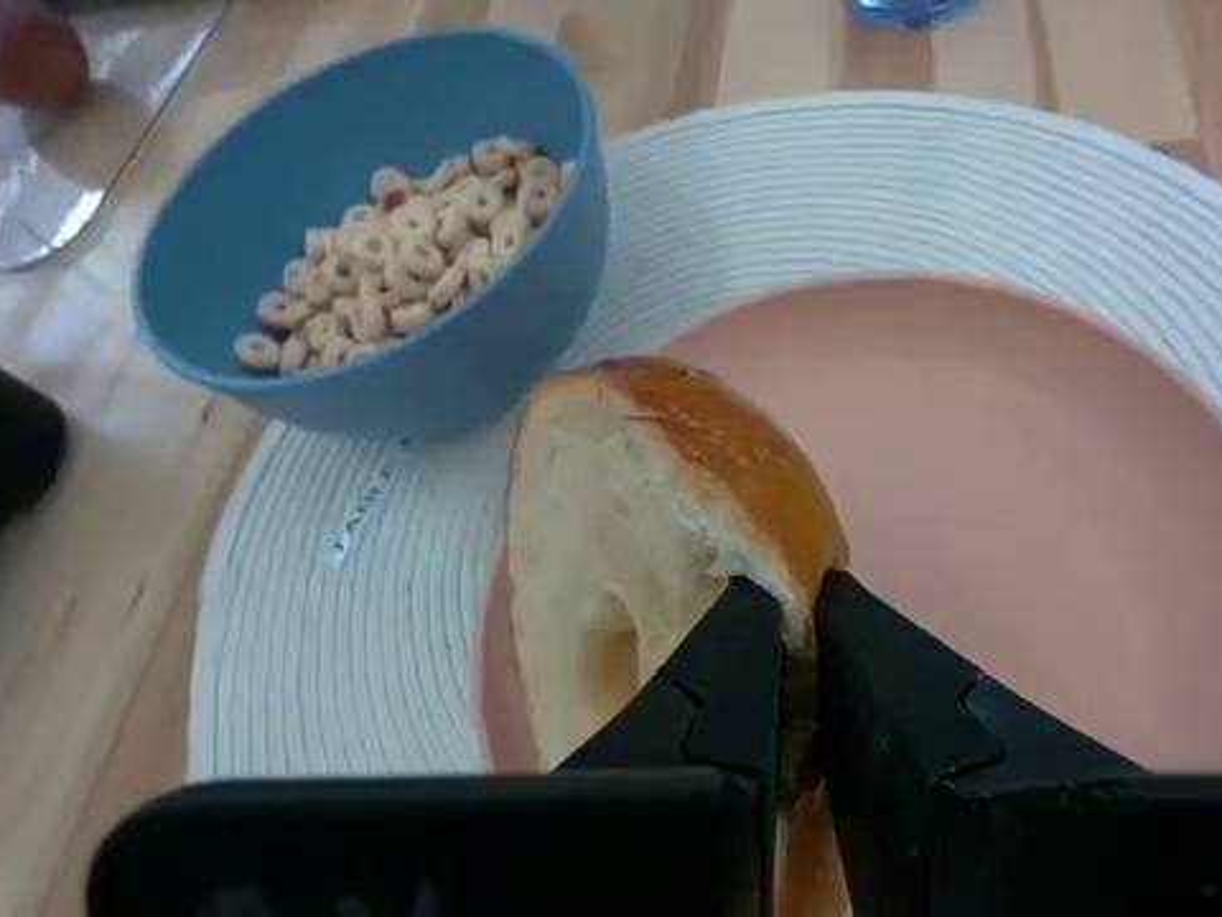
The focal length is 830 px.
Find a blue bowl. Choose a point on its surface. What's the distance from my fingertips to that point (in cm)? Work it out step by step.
Where the fingertips would meet: pixel (794, 612), depth ≈ 11.0 cm
Blue bowl: pixel (441, 90), depth ≈ 30.0 cm
Forward = object depth − fingertip depth = 30.0 − 11.0 = 19.0 cm
Right of the fingertips ≈ -11.1 cm
Down from the fingertips ≈ -15.7 cm
Straight-line distance = √(forward² + right² + down²) = √(19.0² + (-11.1)² + (-15.7)²) = 27.0 cm
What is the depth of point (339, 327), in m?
0.265
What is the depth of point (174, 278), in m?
0.260
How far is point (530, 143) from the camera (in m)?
0.297
